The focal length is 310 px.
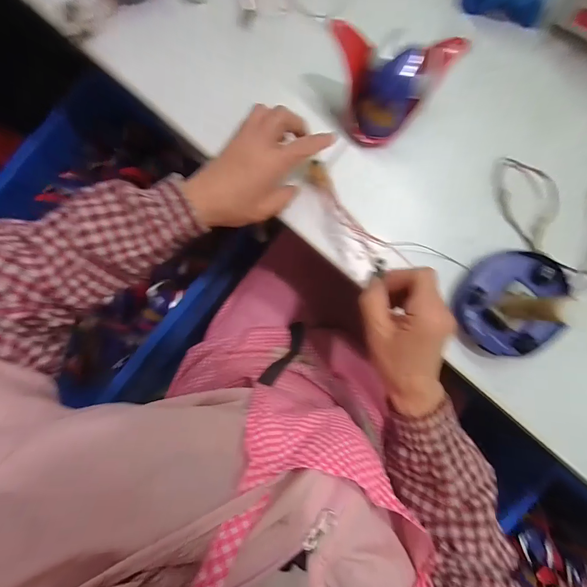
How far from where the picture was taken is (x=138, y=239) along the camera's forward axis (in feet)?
0.872

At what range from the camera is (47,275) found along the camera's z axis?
245 mm

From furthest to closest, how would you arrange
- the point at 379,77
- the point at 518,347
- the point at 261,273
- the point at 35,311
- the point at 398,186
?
the point at 261,273 > the point at 398,186 > the point at 518,347 > the point at 379,77 > the point at 35,311

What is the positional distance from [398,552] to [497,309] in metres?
0.235

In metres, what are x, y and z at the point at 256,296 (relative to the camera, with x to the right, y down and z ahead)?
(-0.061, 0.005, 0.521)

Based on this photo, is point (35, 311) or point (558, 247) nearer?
point (35, 311)

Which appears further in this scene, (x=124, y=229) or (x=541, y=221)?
(x=541, y=221)

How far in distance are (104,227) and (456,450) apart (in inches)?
13.74

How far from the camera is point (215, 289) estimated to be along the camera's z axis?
0.629 metres

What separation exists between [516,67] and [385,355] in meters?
0.361

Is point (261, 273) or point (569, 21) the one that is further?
point (261, 273)

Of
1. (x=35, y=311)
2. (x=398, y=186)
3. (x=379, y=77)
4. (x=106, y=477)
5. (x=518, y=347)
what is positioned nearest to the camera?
(x=106, y=477)

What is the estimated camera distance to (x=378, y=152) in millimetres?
422

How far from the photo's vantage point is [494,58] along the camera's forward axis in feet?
1.154

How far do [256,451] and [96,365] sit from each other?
0.565 m

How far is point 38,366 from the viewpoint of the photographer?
244mm

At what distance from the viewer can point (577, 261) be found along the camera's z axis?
337 mm

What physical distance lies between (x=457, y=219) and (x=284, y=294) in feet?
0.895

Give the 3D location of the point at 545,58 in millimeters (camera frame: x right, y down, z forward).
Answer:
(281, -263, 350)

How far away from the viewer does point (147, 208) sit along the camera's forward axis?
26.0 centimetres

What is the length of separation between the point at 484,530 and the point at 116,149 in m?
0.788

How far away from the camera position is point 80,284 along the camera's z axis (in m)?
0.265

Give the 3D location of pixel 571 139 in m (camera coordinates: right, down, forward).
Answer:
(0.307, -0.171, 0.348)
